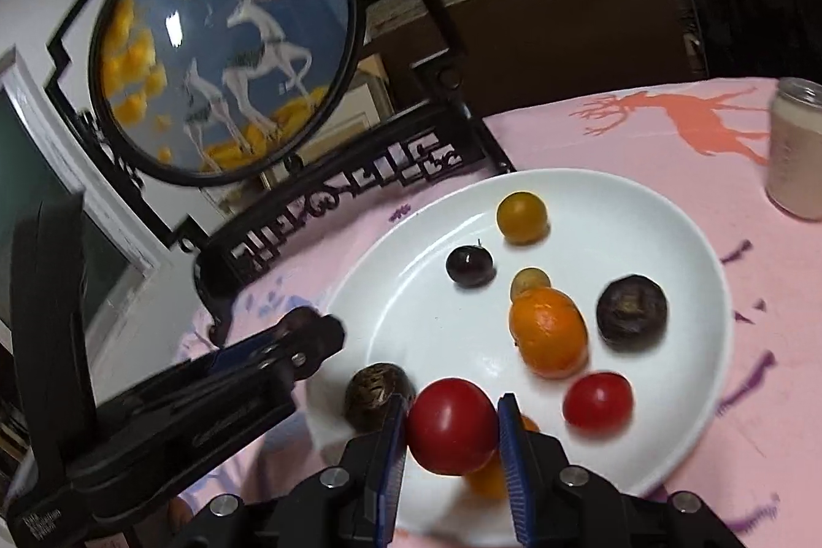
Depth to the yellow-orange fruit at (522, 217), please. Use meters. 0.248 m
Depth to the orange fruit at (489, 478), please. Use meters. 0.151 m
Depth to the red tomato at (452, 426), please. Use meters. 0.110 m
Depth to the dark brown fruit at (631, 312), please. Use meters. 0.174 m
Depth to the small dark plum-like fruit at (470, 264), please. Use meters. 0.246 m
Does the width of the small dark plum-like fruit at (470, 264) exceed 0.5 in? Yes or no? yes
